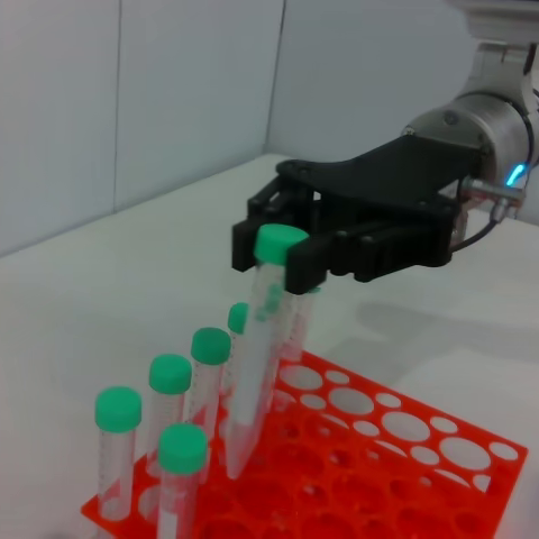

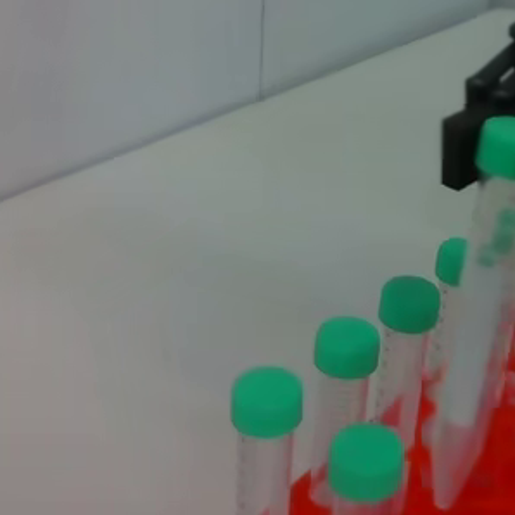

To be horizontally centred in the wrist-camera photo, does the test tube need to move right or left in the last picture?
left
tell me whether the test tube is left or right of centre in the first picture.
left
